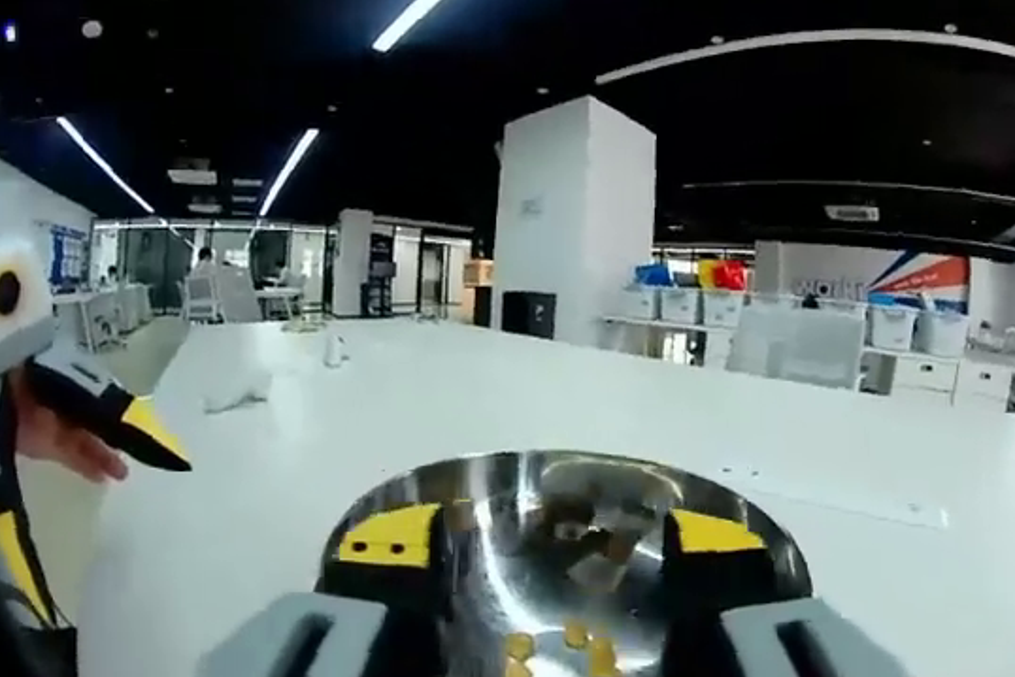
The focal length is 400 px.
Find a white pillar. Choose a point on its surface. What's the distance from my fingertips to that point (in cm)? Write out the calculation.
Where the fingertips would meet: pixel (585, 486), depth ≈ 12.8 cm
White pillar: pixel (580, 174), depth ≈ 291.4 cm
Ahead = object depth - fingertip depth = 291.4 - 12.8 = 278.6 cm
Right of the fingertips ≈ 19.9 cm
Down from the fingertips ≈ -121.0 cm
Total distance = √(ahead² + right² + down²) = √(278.6² + 19.9² + (-121.0)²) = 304.4 cm
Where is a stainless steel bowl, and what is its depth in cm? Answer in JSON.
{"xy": [555, 532], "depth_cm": 19.5}
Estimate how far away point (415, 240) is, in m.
6.129
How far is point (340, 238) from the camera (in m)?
6.040
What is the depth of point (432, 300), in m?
5.928
